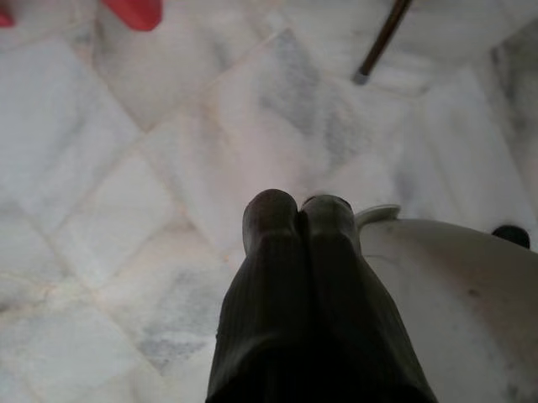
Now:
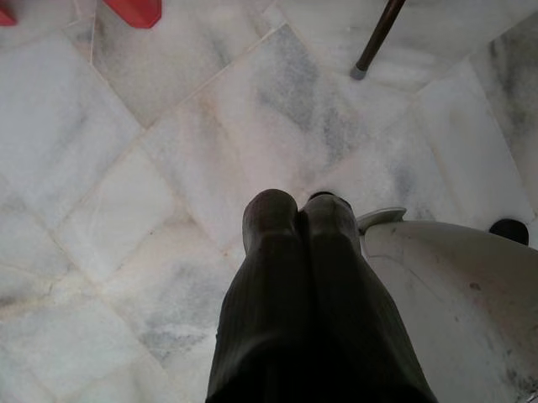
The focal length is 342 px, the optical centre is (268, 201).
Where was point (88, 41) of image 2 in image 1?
[87, 43]
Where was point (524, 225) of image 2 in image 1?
[526, 231]
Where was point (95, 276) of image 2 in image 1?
[92, 282]
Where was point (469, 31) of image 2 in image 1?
[470, 37]
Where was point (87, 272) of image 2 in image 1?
[84, 278]
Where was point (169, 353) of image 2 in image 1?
[167, 360]
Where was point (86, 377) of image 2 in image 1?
[81, 386]
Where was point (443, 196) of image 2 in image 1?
[445, 201]
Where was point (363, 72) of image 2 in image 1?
[366, 77]
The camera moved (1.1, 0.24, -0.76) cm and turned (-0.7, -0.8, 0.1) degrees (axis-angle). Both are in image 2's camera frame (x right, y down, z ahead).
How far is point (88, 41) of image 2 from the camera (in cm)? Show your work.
In image 1: (87, 43)
Lens distortion: small
With the camera's turn undone = (87, 43) rotated by (0.7, 0.8, -0.1) degrees = (92, 39)
Disparity in x = 92 − 88 = 4 px, too small to triangulate
Depth ≈ 66.4 cm
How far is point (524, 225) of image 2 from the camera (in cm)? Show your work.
In image 1: (526, 231)
Lens distortion: too large to triangulate
Depth ≈ 61.4 cm
